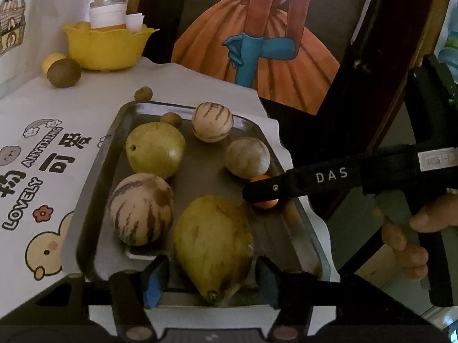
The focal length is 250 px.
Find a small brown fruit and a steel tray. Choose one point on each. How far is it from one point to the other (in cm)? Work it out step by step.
Small brown fruit: at (173, 115), depth ≈ 29.9 cm
Steel tray: at (283, 234), depth ≈ 22.2 cm
Gap across the image ≈ 17.9 cm
Depth gap = 29.9 - 22.2 = 7.7 cm
Straight-line distance = √(gap across the image² + depth gap²) = √(17.9² + 7.7²) = 19.5 cm
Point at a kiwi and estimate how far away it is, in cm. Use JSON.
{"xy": [65, 71], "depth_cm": 32.9}
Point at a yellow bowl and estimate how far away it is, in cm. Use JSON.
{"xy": [117, 49], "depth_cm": 39.6}
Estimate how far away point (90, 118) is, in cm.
29.4
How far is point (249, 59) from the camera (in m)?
0.752
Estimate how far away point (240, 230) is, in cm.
14.4
